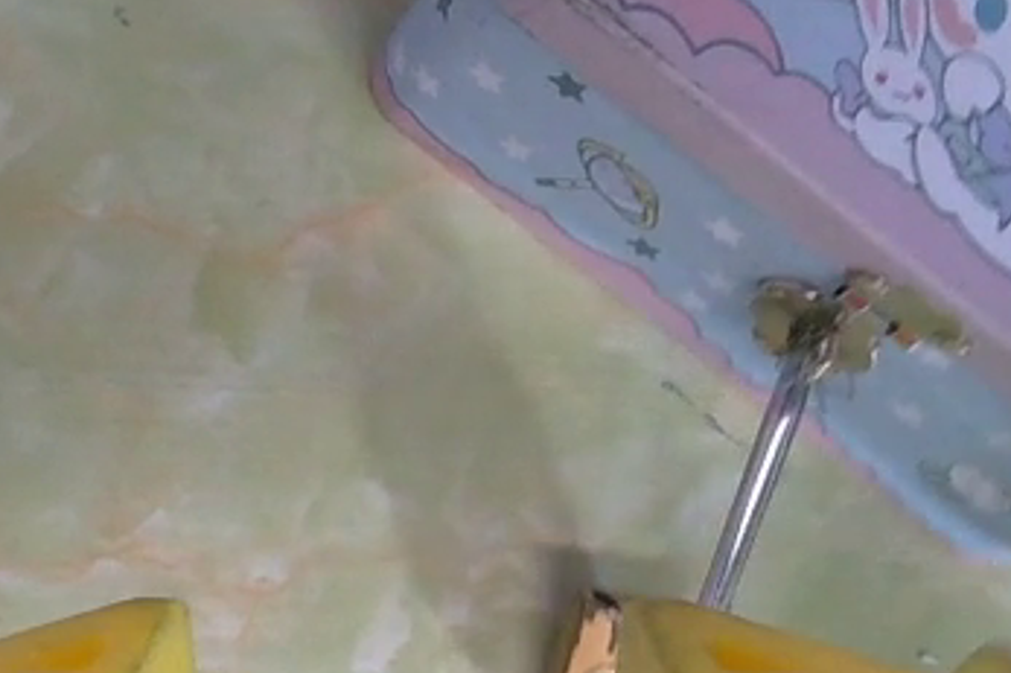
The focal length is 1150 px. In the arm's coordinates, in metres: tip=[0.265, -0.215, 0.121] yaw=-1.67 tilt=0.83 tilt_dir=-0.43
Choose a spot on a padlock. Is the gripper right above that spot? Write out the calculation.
Padlock: pixel (587, 671)
Spot straight below the gripper: (197, 555)
Offset right in the picture ≈ 0.070 m
Offset up in the picture ≈ -0.020 m
Picture right, in the arm's axes = (cos(yaw), sin(yaw)) = (cos(-1.67), sin(-1.67)) = (-0.099, -0.995)
Picture up, in the arm's axes = (-sin(yaw), cos(yaw)) = (0.995, -0.099)
Move = offset right · picture right + offset up · picture up = 0.070 · (-0.099, -0.995) + (-0.020) · (0.995, -0.099) = (-0.027, -0.068) m
Target = tip + move = (0.265, -0.215) + (-0.027, -0.068) = (0.238, -0.283) m
Distance to move = √((-0.027)² + (-0.068)²) = 0.073 m
Lined up (within 0.02 m)? 0.073 ≥ 0.02, so no
